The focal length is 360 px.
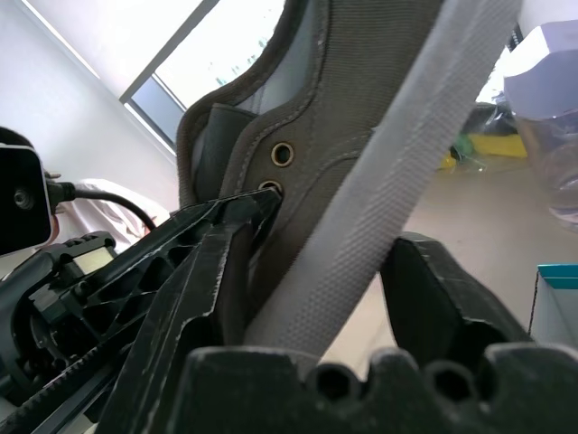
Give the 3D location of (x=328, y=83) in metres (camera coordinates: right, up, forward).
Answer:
(0.014, 0.043, 0.117)

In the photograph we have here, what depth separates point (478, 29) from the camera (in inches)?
3.68

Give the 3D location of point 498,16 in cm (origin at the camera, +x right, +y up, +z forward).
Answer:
(5.6, 5.3, 9.4)

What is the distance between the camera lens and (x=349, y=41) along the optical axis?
11.3cm

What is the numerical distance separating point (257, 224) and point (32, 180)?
101mm

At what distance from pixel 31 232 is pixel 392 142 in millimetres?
138

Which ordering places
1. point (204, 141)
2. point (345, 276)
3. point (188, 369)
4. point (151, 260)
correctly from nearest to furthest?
1. point (188, 369)
2. point (345, 276)
3. point (151, 260)
4. point (204, 141)

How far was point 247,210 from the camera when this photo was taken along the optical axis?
0.12 m

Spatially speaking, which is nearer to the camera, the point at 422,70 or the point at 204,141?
the point at 422,70

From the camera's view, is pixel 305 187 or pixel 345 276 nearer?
pixel 345 276

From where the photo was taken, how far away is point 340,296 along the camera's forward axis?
0.09 metres

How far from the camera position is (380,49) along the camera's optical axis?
0.358 feet

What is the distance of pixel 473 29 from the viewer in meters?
0.09

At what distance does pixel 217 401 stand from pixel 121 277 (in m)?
0.08

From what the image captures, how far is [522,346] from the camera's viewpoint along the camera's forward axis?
0.200 ft

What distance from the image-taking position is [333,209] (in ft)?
0.31

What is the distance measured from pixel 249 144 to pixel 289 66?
3.0 cm

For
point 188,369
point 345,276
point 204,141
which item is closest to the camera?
point 188,369

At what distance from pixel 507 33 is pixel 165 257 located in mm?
116

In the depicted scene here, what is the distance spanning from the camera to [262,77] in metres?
0.13

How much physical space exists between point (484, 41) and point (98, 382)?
0.14 m

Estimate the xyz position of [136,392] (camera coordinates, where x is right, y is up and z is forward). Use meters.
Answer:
(-0.026, -0.031, 0.062)
